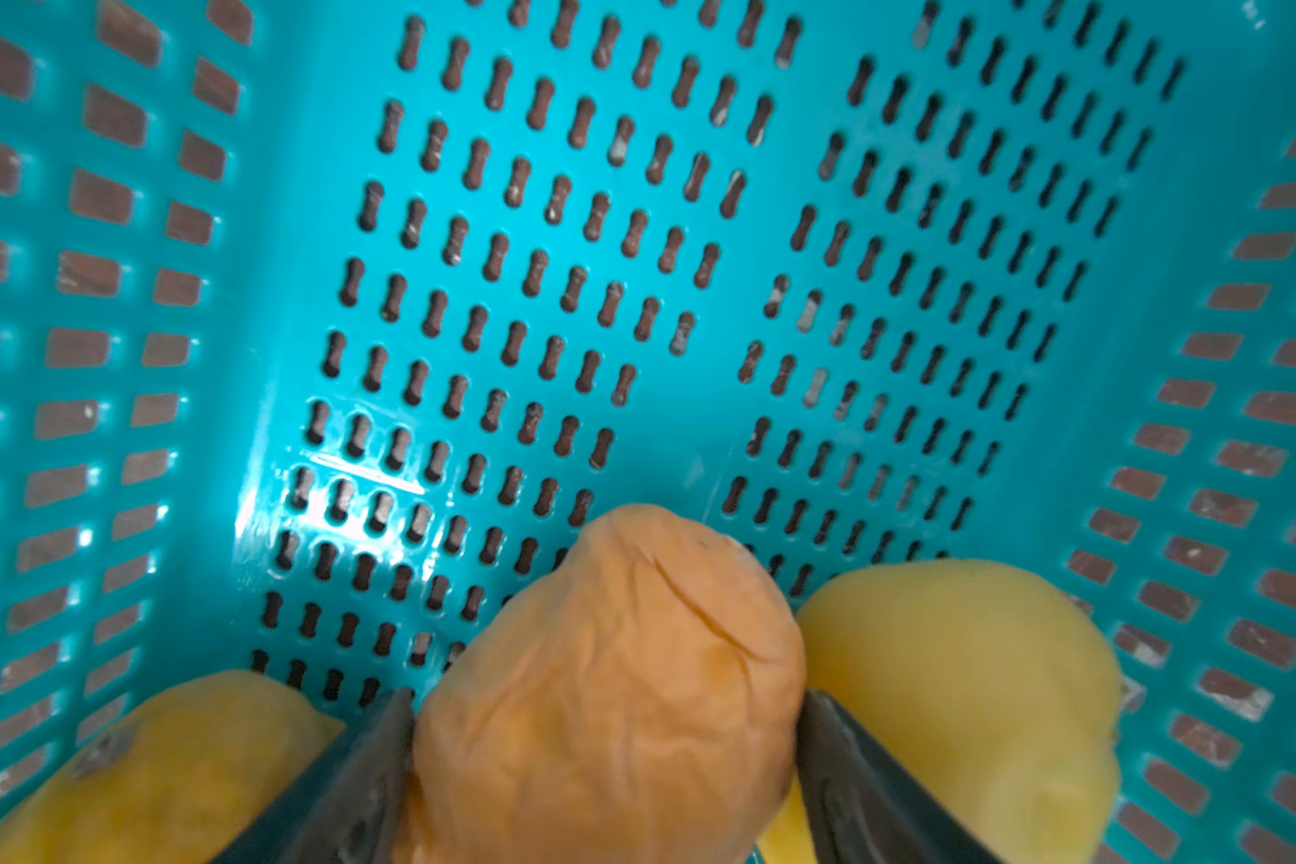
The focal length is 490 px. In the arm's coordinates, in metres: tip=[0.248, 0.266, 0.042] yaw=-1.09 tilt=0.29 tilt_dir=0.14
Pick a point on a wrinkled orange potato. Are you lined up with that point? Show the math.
Wrinkled orange potato: at (613, 642)
Where the gripper would land: (602, 712)
Offset right in the picture ≈ 0.000 m
Offset up in the picture ≈ 0.022 m
Picture right, in the arm's axes = (cos(yaw), sin(yaw)) = (cos(-1.09), sin(-1.09)) = (0.462, -0.887)
Picture up, in the arm's axes = (-sin(yaw), cos(yaw)) = (0.887, 0.462)
Move = offset right × picture right + offset up × picture up = 0.000 × (0.462, -0.887) + 0.022 × (0.887, 0.462) = (0.020, 0.010) m
New position = tip + move = (0.248, 0.266) + (0.020, 0.010) = (0.268, 0.276) m
Distance to move = √(0.020² + 0.010²) = 0.022 m
Lined up (within 0.02 m)? 0.022 ≥ 0.02, so no
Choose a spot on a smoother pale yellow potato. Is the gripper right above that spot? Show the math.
Smoother pale yellow potato: at (971, 672)
Where the gripper would land: (602, 712)
Offset right in the picture ≈ 0.066 m
Offset up in the picture ≈ 0.013 m
Picture right, in the arm's axes = (cos(yaw), sin(yaw)) = (cos(-1.09), sin(-1.09)) = (0.462, -0.887)
Picture up, in the arm's axes = (-sin(yaw), cos(yaw)) = (0.887, 0.462)
Move = offset right × picture right + offset up × picture up = 0.066 × (0.462, -0.887) + 0.013 × (0.887, 0.462) = (0.042, -0.053) m
New position = tip + move = (0.248, 0.266) + (0.042, -0.053) = (0.290, 0.213) m
Distance to move = √(0.042² + (-0.053)²) = 0.068 m
Lined up (within 0.02 m)? 0.068 ≥ 0.02, so no
